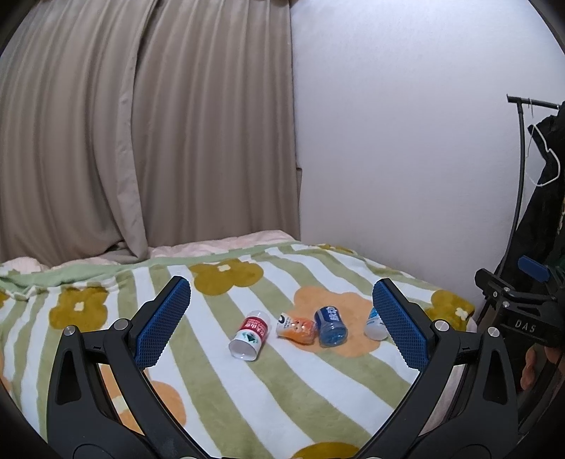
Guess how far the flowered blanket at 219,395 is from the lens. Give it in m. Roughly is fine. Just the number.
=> 0.29
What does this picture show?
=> A gripper with blue pads is held over a bed with a striped, flowered cover, where several small bottle-like containers lie in front of a closed curtain and a plain wall.
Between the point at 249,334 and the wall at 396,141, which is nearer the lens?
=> point at 249,334
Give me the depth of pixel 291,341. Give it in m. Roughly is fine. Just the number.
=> 0.44
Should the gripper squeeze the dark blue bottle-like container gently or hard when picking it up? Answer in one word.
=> Gently
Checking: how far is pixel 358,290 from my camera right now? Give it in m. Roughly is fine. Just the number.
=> 0.64
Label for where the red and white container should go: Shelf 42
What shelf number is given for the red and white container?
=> The red and white container should go on shelf 42.
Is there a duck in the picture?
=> No, there is no duck in the picture.
